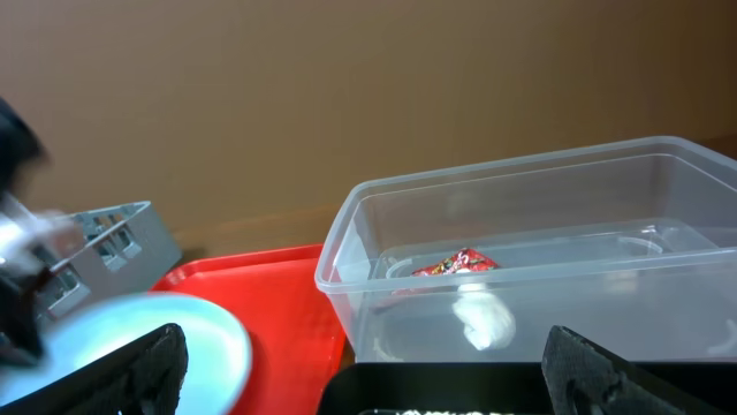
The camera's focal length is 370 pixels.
Is the plate located at <111, 323> positioned to the left or right of the gripper in this frame? Going by the photo, left.
How far ahead of the fingertips is the plate located at <111, 323>, measured along the gripper's pointing direction? No need to be exact. 0.23 m in the pointing direction.
